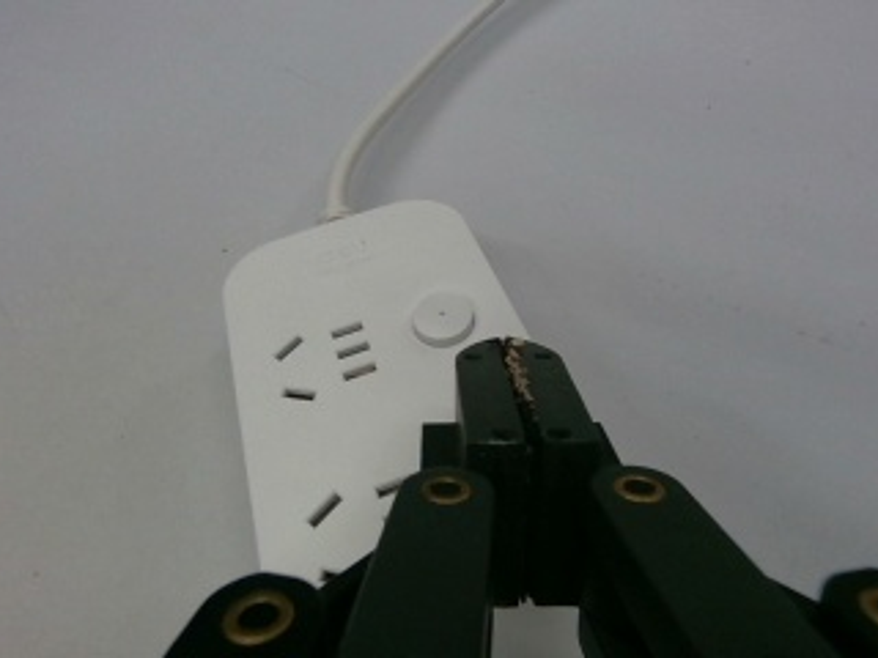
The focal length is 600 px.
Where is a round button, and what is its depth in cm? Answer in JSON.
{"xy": [443, 322], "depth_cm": 13.8}
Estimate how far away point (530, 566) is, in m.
0.08
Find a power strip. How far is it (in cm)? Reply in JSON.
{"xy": [322, 398], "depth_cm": 13.2}
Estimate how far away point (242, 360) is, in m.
0.14
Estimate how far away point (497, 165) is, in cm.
21.9
